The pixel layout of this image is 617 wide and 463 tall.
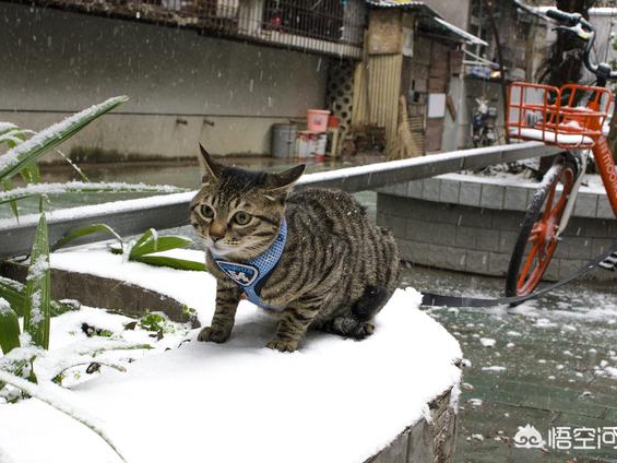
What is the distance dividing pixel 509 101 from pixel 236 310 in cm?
414

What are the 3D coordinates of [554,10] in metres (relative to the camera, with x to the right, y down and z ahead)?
(1.83, -1.65, 5.91)

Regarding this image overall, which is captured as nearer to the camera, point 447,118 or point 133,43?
point 133,43

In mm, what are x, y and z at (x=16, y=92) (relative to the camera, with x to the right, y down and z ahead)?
(-5060, -2416, 13708)

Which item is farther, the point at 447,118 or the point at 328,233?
the point at 447,118

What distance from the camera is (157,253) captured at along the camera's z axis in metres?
3.69

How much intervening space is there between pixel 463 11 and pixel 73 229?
2631 cm

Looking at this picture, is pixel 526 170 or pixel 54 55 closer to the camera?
pixel 526 170

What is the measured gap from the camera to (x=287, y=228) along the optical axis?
2.42 meters

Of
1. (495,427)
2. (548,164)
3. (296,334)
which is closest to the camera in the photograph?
(296,334)

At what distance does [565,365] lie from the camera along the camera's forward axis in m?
5.08

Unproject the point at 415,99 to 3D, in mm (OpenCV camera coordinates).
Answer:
(3285, -4039, 24273)

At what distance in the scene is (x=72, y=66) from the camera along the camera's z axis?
48.4 feet

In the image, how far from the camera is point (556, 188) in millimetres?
6809

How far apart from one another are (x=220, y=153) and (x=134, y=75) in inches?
127

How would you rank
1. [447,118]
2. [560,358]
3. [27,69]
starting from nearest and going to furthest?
[560,358] < [27,69] < [447,118]

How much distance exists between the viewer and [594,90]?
5860 millimetres

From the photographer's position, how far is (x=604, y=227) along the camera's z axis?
305 inches

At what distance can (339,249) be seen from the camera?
2.58 meters

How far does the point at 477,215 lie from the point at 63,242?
19.6ft

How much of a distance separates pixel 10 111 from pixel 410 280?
903cm

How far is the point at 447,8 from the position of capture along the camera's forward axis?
27.0 metres

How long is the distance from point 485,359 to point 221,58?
14.5m
